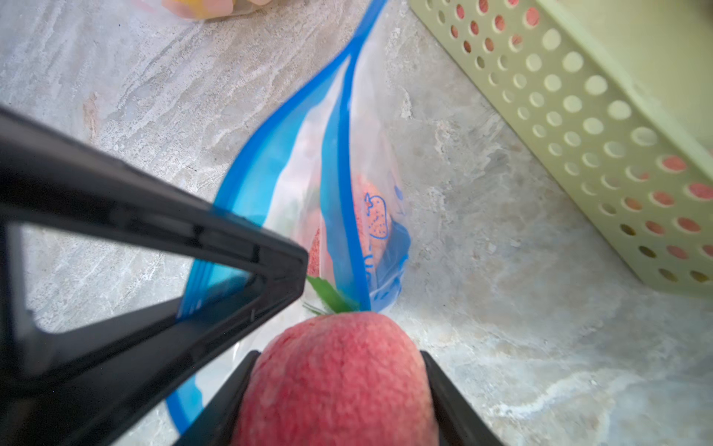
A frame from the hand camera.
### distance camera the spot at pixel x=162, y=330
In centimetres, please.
6.0 cm

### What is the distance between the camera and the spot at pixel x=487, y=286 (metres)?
0.184 m

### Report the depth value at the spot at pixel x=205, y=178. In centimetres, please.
22.8 cm

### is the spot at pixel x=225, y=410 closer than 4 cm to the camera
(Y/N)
N

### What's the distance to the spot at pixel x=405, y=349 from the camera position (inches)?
2.9 in

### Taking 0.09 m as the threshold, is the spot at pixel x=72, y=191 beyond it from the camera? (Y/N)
N

